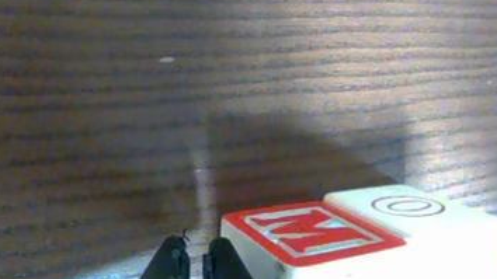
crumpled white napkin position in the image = no crumpled white napkin in view
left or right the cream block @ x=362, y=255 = right
